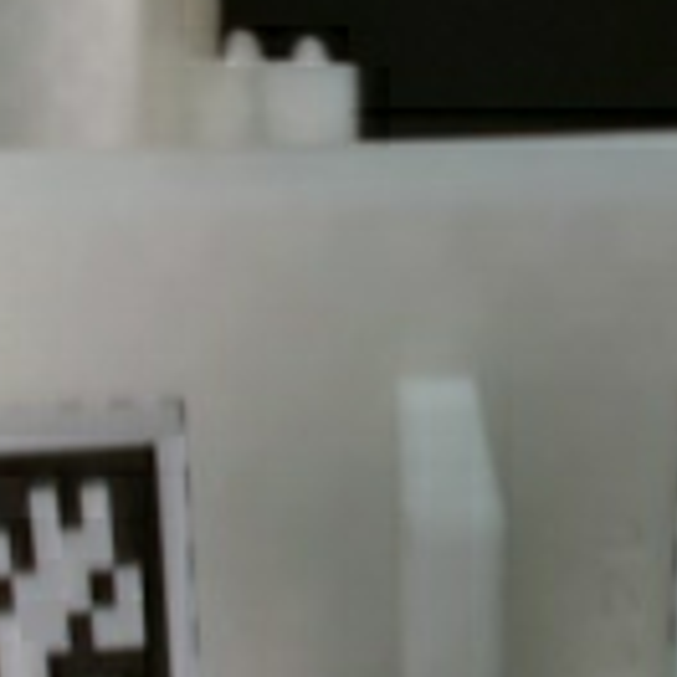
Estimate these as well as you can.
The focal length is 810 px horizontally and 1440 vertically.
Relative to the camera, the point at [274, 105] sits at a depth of 11cm.
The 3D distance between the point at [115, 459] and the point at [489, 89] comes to 9cm.
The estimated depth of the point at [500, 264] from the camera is 7cm.
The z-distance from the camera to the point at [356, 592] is 8cm.
